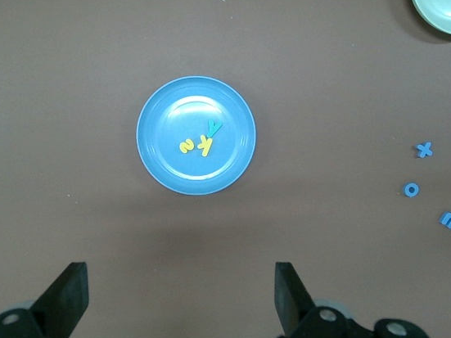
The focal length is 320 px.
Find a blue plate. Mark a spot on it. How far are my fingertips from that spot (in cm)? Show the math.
Where the fingertips would meet: pixel (182, 269), depth ≈ 16.4 cm
Blue plate: pixel (196, 129), depth ≈ 54.2 cm
Forward = object depth - fingertip depth = 54.2 - 16.4 = 37.8 cm
Right of the fingertips ≈ 0.1 cm
Down from the fingertips ≈ -9.5 cm
Distance = sqrt(forward^2 + right^2 + down^2) = sqrt(37.8^2 + 0.1^2 + (-9.5)^2) = 39.0 cm
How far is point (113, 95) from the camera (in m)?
0.543
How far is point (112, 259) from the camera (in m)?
0.567
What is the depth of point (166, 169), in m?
0.541
